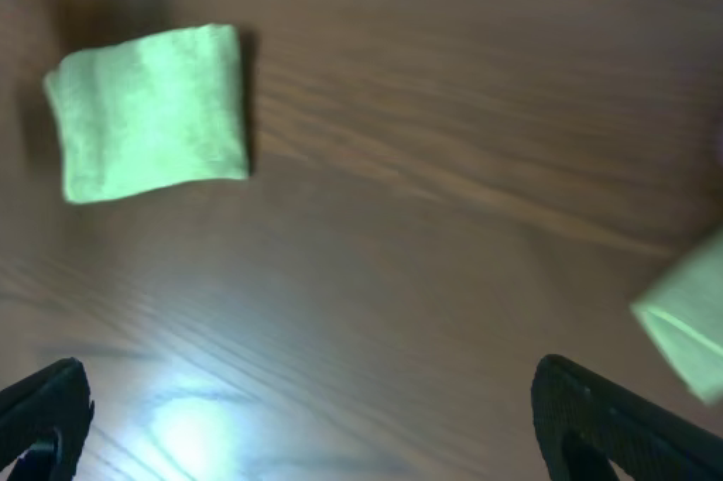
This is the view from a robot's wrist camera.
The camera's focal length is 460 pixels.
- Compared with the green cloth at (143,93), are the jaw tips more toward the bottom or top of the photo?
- Bottom.
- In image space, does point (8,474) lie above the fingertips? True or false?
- False.
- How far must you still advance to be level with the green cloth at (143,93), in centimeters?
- 29.3 cm.
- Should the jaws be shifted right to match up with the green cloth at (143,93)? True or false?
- False.
